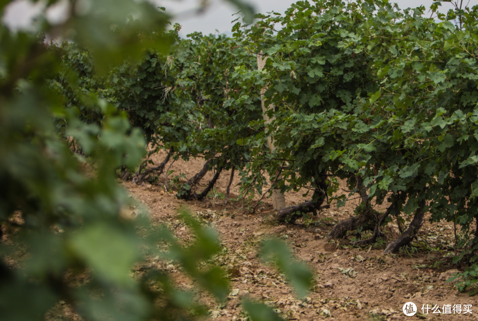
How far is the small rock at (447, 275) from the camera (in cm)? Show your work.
Endpoints: (439, 279), (456, 268)
True size ≈ 15.6 cm
Size in pixels = √((456 − 439)² + (279 − 268)²) = 20 px
Focal length ≈ 830 px
Distance = focal length × true size / size in pixels = 830 × 15.6 / 20 = 647.4 cm
